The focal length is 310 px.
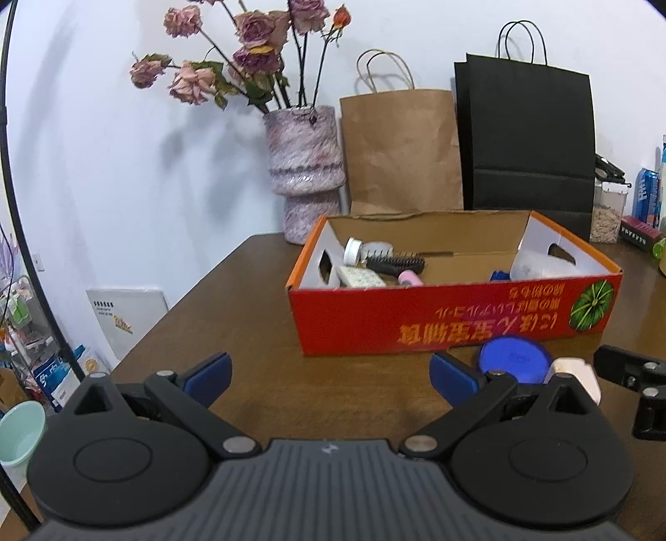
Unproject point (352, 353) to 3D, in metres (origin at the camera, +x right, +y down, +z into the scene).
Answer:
(0.018, 0.067, 0.268)

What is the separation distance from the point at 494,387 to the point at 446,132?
1.636 ft

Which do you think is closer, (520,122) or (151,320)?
(520,122)

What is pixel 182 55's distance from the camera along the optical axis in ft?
1.673

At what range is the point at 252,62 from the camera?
348 millimetres

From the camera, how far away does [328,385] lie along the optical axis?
241 millimetres

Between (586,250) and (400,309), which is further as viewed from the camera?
(586,250)

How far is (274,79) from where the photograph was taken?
16.10 inches

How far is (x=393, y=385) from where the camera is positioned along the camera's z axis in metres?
0.233

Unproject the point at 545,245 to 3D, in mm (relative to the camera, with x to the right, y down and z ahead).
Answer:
(299, -45, 359)

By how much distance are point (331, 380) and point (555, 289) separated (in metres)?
0.209

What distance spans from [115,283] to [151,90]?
617 millimetres

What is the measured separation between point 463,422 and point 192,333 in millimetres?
323

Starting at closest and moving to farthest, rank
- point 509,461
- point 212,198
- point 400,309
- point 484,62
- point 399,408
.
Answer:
point 509,461
point 399,408
point 400,309
point 484,62
point 212,198

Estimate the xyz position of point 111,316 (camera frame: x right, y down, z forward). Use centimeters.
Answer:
(-78.5, 13.9, 90.1)

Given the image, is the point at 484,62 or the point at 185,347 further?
the point at 484,62

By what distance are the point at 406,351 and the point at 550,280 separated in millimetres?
142

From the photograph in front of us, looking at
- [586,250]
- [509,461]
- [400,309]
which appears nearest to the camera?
[509,461]

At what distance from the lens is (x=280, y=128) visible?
17.81 inches

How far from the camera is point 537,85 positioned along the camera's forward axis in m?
0.356

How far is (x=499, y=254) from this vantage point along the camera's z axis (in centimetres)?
43.2

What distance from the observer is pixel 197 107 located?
57.0 cm

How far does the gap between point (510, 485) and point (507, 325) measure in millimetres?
233
